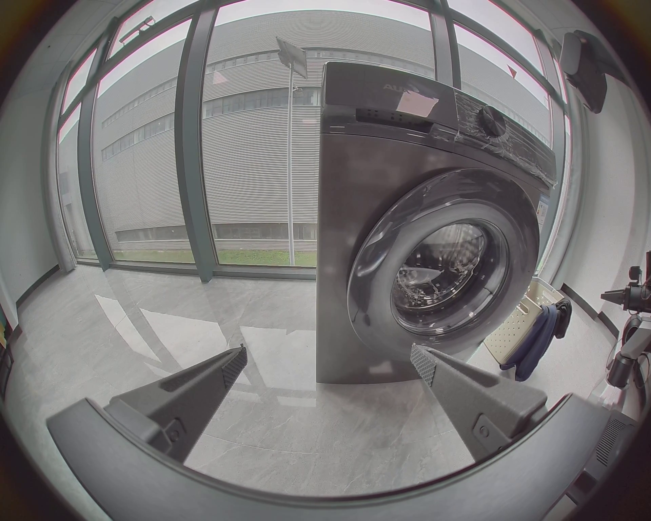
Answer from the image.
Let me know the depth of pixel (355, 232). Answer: That's 29.8 cm.
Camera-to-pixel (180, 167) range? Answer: Roughly 74.2 cm from the viewpoint.
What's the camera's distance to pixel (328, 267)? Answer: It's 33.0 cm away.
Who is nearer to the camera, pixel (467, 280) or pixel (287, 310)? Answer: Pixel (467, 280) is in front.
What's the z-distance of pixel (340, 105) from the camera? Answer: It's roughly 19.8 cm from the lens.
